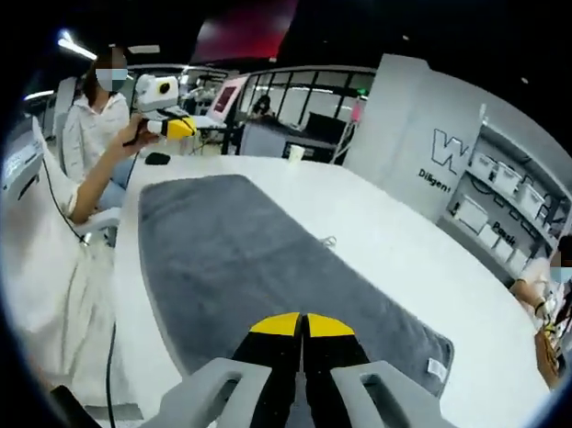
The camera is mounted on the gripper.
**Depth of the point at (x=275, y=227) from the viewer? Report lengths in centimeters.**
41.0 centimeters

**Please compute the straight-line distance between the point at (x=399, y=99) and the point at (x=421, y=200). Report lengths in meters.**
1.487 meters

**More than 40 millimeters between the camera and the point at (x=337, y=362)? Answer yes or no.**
Yes

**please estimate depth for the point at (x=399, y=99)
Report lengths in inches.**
81.1 inches

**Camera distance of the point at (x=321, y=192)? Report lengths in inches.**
27.1 inches

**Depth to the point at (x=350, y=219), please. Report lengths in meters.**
0.554 meters

